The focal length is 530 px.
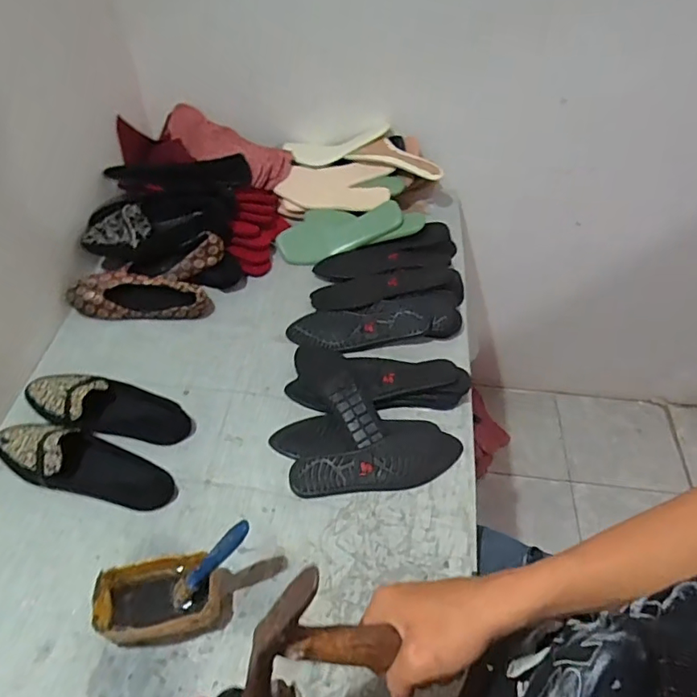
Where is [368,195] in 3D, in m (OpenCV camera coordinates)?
(0.040, -0.309, 1.057)

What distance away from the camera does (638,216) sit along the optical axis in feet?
4.41

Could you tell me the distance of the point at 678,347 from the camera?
1.67m

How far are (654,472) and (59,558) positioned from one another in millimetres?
1600

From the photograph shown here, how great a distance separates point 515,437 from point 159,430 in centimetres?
123.1

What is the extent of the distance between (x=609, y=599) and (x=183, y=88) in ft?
4.43

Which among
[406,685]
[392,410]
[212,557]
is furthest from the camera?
[392,410]

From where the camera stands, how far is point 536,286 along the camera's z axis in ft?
5.03

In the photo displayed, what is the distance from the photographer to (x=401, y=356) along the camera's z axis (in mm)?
854

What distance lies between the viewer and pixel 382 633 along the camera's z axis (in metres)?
0.40

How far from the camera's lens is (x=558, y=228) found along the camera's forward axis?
134.6cm

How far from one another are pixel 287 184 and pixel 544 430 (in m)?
1.15

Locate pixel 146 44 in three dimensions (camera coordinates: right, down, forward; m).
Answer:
(-0.450, -0.679, 1.157)

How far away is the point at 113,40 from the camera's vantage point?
104.1cm

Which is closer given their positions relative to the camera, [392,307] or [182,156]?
[392,307]

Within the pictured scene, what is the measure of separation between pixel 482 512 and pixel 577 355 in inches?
23.93

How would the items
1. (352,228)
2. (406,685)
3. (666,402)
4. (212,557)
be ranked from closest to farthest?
(406,685) < (212,557) < (352,228) < (666,402)

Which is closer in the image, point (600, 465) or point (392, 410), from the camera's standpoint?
point (392, 410)

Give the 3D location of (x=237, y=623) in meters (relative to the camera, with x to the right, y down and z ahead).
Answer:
(-0.128, 0.318, 0.623)

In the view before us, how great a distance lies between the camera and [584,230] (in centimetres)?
137.1

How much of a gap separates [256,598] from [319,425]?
0.24 m

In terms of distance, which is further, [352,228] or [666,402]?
[666,402]

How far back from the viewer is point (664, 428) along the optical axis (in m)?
1.72
